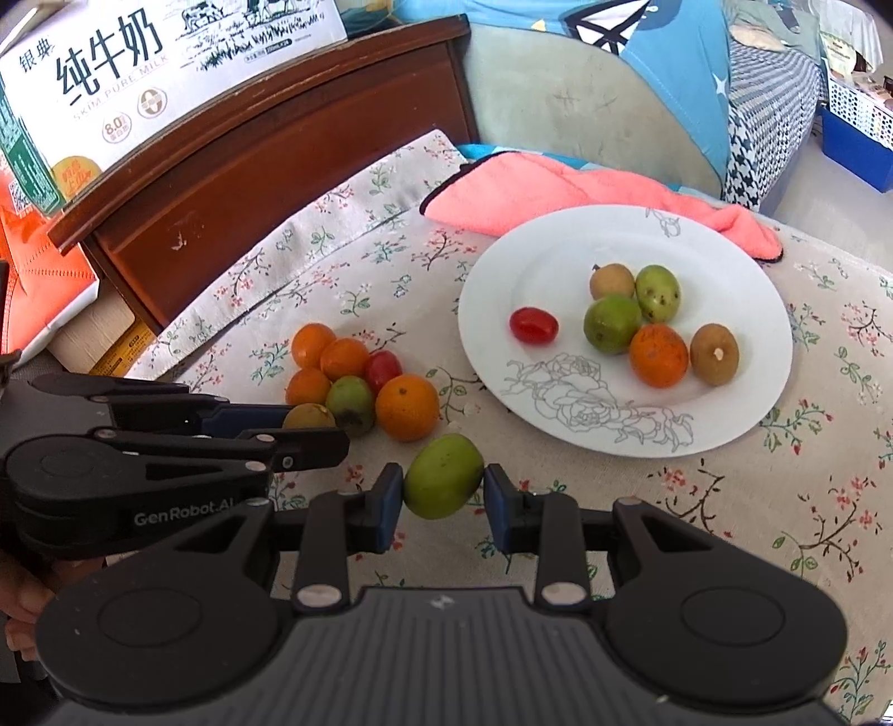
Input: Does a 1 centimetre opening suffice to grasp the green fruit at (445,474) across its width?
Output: No.
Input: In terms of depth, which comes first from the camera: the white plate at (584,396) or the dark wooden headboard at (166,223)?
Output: I'd say the white plate.
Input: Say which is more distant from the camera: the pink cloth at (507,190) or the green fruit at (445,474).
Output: The pink cloth is further away.
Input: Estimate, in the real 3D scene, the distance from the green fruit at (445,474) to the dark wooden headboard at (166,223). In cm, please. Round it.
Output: Straight line: 34 centimetres.
